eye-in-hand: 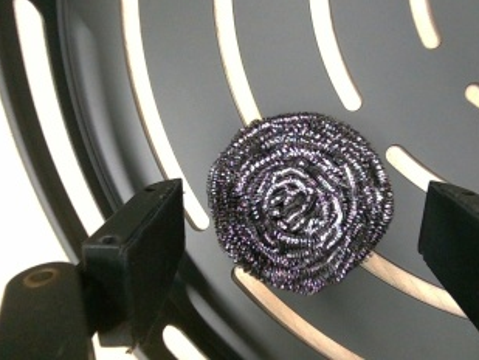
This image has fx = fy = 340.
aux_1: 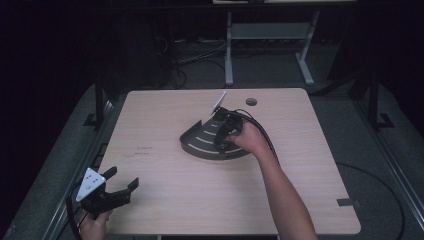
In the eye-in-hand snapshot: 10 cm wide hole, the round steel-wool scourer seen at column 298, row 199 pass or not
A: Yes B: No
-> A
